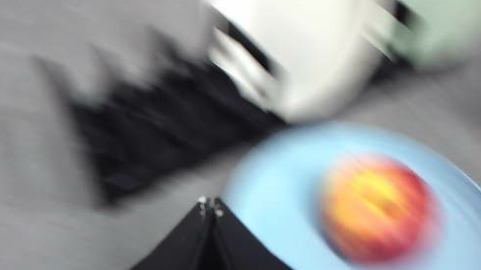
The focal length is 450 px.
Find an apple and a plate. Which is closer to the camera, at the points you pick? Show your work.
Apple: pixel (377, 209), depth ≈ 28.8 cm
Plate: pixel (282, 180), depth ≈ 37.7 cm
Comparison: 28.8 < 37.7
Answer: apple
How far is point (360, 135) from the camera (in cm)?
40.6
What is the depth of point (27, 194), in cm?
38.1
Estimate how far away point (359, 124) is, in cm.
42.5
